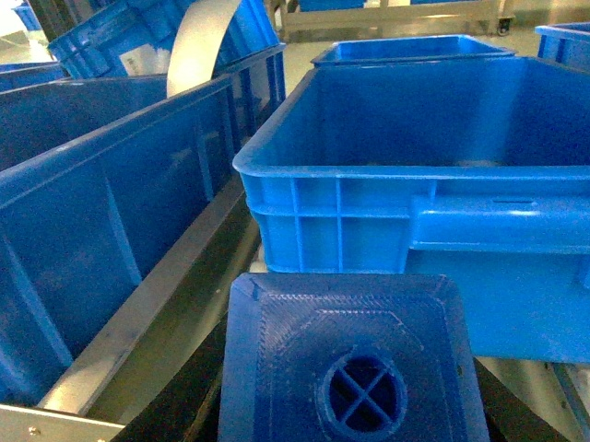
please estimate depth for point (63, 222)
Answer in centimeters. Round it.
=> ~28 centimeters
Distance between point (210, 194) and point (471, 227) please
Answer in centimeters. Round it.
=> ~41 centimeters
please estimate depth for point (503, 65)
Answer in centimeters. Round it.
=> ~53 centimeters
Looking at this photo, what's the depth of point (184, 297)? Answer in centimeters. Round it.
=> ~37 centimeters
Which lies at the greater depth: point (210, 194) or point (471, 227)?
=> Point (210, 194)
How far off is point (63, 222) from point (224, 114)? Answer in centimeters. Round it.
=> ~35 centimeters
